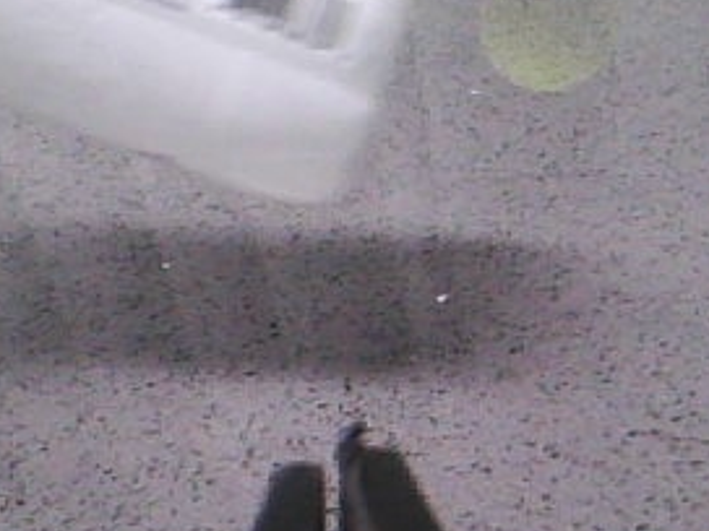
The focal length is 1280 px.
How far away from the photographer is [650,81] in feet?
1.710

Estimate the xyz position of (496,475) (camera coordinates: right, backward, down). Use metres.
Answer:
(0.038, -0.353, 0.057)

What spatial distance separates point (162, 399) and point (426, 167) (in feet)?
0.489

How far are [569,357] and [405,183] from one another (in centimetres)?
12.2

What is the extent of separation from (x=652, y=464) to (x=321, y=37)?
5.73 inches

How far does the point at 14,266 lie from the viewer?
47.6 centimetres

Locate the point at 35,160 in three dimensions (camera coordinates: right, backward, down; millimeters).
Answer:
(-136, -543, -45)

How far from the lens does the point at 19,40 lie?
301 mm

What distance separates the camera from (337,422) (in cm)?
37.9

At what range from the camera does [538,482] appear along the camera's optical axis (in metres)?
0.348

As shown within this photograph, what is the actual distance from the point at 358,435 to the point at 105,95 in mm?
123

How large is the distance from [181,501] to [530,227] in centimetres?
16.0

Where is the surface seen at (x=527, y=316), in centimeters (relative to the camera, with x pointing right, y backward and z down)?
(5.5, -40.7, 1.6)

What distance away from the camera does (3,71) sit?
309 millimetres

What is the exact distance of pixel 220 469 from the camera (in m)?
0.370

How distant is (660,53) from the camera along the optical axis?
0.539 meters

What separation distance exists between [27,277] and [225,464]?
13.8 centimetres

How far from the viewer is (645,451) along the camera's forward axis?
0.352 meters
